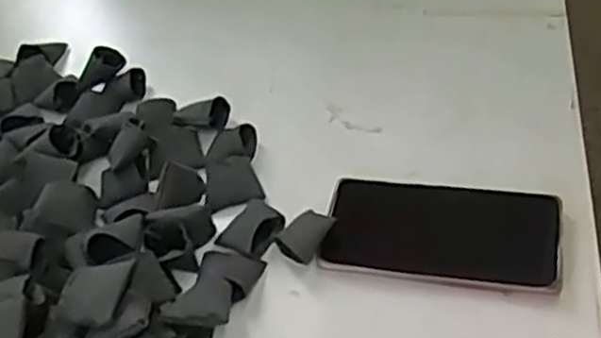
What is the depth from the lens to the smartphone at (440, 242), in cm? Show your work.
Edges: (328, 231), (559, 250)
Actual size across the line of sight ≈ 16.0 cm
Size in the image = √((559 - 328)² + (250 - 231)²) = 232 px
Focal length ≈ 740 px
Distance from the camera = focal length × actual size / size in the image = 740 × 16.0 / 232 = 51.0 cm
